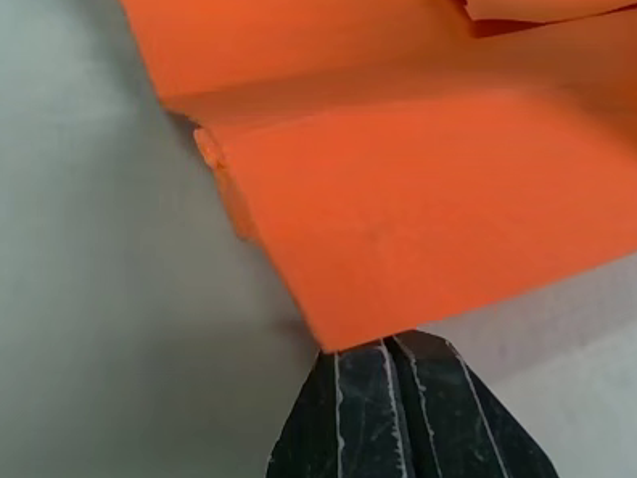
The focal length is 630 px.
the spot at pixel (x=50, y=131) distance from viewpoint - 12 cm
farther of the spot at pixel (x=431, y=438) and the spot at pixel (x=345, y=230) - The spot at pixel (x=345, y=230)
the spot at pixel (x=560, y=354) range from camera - 10 cm
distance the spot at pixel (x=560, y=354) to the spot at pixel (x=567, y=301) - 1 cm
